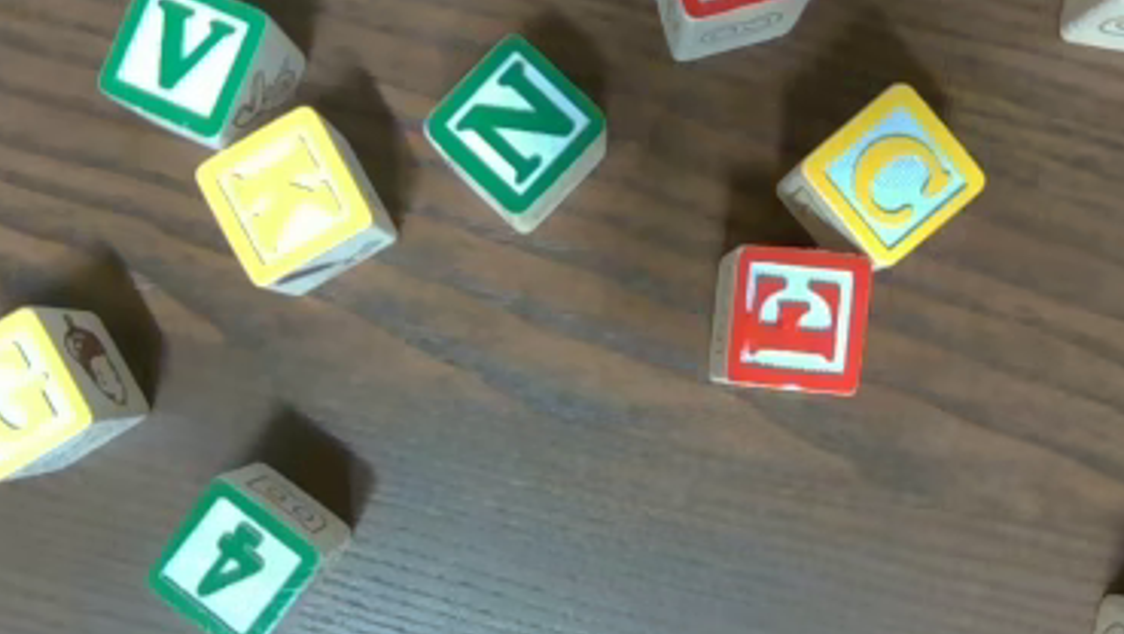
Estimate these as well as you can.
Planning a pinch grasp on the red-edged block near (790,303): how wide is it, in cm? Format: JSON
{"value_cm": 3.2}
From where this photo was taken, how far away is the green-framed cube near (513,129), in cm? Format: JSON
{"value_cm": 21.3}
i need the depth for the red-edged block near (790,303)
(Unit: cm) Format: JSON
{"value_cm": 21.3}
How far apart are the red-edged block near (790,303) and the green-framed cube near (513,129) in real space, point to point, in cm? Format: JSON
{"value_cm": 7.0}
